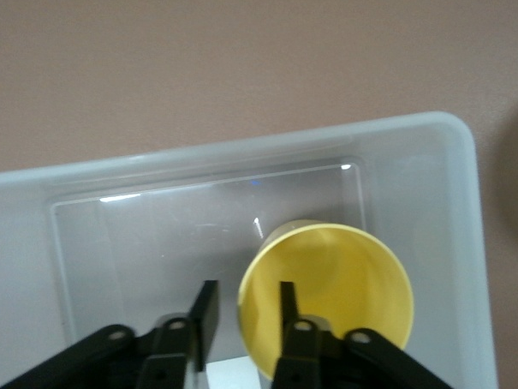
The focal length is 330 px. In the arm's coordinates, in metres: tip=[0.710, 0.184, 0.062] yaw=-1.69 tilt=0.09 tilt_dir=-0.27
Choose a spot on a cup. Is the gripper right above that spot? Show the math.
Cup: at (350, 281)
Where the gripper would land: (248, 312)
Gap right in the picture: about 0.062 m
Gap up in the picture: about 0.003 m
Picture right, in the arm's axes = (cos(yaw), sin(yaw)) = (cos(-1.69), sin(-1.69)) = (-0.119, -0.993)
Picture up, in the arm's axes = (-sin(yaw), cos(yaw)) = (0.993, -0.119)
Move = gap right * picture right + gap up * picture up = 0.062 * (-0.119, -0.993) + 0.003 * (0.993, -0.119) = (-0.004, -0.062) m
Goal = tip + move = (0.710, 0.184) + (-0.004, -0.062) = (0.706, 0.122) m
Distance to move = sqrt((-0.004)^2 + (-0.062)^2) = 0.062 m
Lined up (within 0.02 m)? 0.062 >= 0.02, so no
